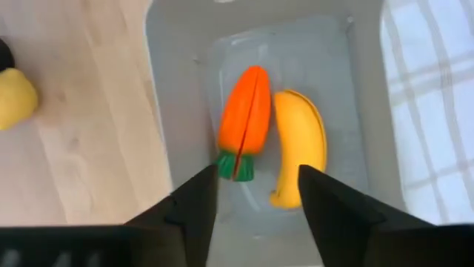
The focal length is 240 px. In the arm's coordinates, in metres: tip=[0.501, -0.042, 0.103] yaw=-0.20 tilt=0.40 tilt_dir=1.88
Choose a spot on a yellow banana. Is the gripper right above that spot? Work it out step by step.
Yellow banana: pixel (301, 144)
Where the gripper would land: (274, 157)
Gap right in the picture: about 0.021 m
Gap up in the picture: about 0.011 m
Picture right, in the arm's axes = (cos(yaw), sin(yaw)) = (cos(-0.20), sin(-0.20)) = (0.980, -0.199)
Picture up, in the arm's axes = (-sin(yaw), cos(yaw)) = (0.199, 0.980)
Move = gap right * picture right + gap up * picture up = 0.021 * (0.980, -0.199) + 0.011 * (0.199, 0.980) = (0.023, 0.007) m
New position = tip + move = (0.501, -0.042) + (0.023, 0.007) = (0.524, -0.035) m
Length of the move = sqrt(0.023^2 + 0.007^2) = 0.024 m
Lined up (within 0.02 m)? 0.024 >= 0.02, so no
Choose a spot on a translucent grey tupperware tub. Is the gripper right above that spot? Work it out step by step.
Translucent grey tupperware tub: pixel (167, 96)
Where the gripper would land: (274, 157)
Gap right in the picture: about -0.066 m
Gap up in the picture: about 0.045 m
Picture right, in the arm's axes = (cos(yaw), sin(yaw)) = (cos(-0.20), sin(-0.20)) = (0.980, -0.199)
Picture up, in the arm's axes = (-sin(yaw), cos(yaw)) = (0.199, 0.980)
Move = gap right * picture right + gap up * picture up = -0.066 * (0.980, -0.199) + 0.045 * (0.199, 0.980) = (-0.056, 0.057) m
New position = tip + move = (0.501, -0.042) + (-0.056, 0.057) = (0.445, 0.015) m
Length of the move = sqrt((-0.056)^2 + 0.057^2) = 0.080 m
Lined up (within 0.02 m)? 0.080 >= 0.02, so no
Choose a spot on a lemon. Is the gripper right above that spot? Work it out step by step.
Lemon: pixel (15, 96)
Where the gripper would land: (274, 157)
Gap right in the picture: about -0.245 m
Gap up in the picture: about 0.057 m
Picture right, in the arm's axes = (cos(yaw), sin(yaw)) = (cos(-0.20), sin(-0.20)) = (0.980, -0.199)
Picture up, in the arm's axes = (-sin(yaw), cos(yaw)) = (0.199, 0.980)
Move = gap right * picture right + gap up * picture up = -0.245 * (0.980, -0.199) + 0.057 * (0.199, 0.980) = (-0.229, 0.105) m
New position = tip + move = (0.501, -0.042) + (-0.229, 0.105) = (0.272, 0.063) m
Length of the move = sqrt((-0.229)^2 + 0.105^2) = 0.252 m
Lined up (within 0.02 m)? 0.252 >= 0.02, so no
